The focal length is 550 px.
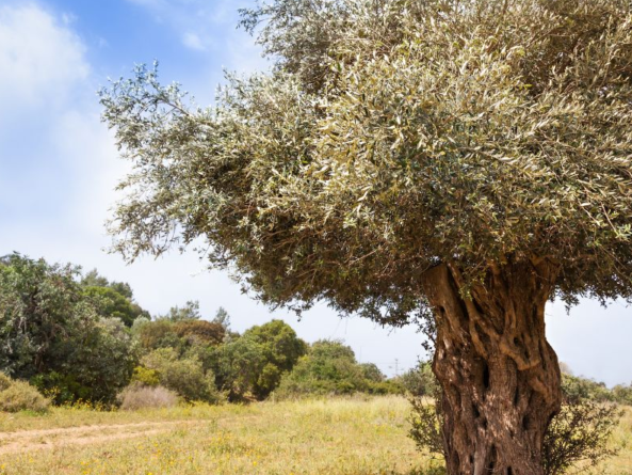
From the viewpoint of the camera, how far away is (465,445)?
9.05 metres

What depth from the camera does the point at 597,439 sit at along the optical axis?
31.5ft

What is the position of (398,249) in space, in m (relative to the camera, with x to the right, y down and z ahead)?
(1.05, 0.15, 6.96)

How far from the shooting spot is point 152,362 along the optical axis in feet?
116

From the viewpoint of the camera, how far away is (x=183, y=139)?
8954mm

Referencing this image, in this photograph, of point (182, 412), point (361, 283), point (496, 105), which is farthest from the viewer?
point (182, 412)

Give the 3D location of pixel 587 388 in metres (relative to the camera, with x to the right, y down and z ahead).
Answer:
(17.27, 9.53, 34.17)

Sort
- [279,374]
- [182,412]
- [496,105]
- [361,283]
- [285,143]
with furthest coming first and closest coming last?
[279,374], [182,412], [361,283], [285,143], [496,105]

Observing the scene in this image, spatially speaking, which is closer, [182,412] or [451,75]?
[451,75]

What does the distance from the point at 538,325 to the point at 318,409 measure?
18.1 metres

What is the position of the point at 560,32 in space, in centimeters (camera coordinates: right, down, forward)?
(391, -327, 846)

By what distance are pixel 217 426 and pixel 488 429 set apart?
545 inches

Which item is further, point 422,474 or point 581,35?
point 422,474

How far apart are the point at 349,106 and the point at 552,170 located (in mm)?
2541

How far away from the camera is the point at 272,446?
15857 millimetres

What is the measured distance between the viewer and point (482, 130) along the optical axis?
5852mm

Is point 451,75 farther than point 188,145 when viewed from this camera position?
No

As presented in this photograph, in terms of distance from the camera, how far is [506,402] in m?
8.64

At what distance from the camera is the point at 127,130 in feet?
30.3

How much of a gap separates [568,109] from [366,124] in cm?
259

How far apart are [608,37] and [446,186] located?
3912 mm

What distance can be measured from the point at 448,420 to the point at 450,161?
17.9 ft

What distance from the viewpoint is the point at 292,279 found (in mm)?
9802
